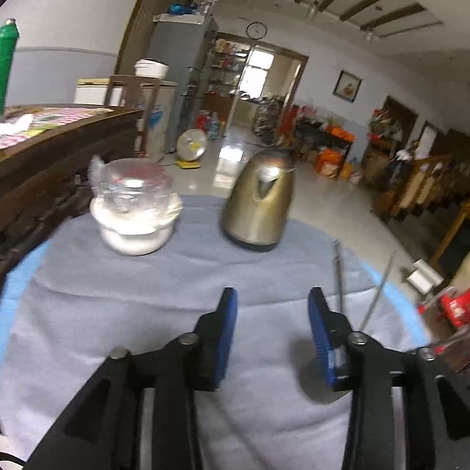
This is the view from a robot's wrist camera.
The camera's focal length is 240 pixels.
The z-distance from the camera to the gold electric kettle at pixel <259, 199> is 48 cm.
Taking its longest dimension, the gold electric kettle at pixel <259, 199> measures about 23 cm.
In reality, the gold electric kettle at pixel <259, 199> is 13 cm wide.
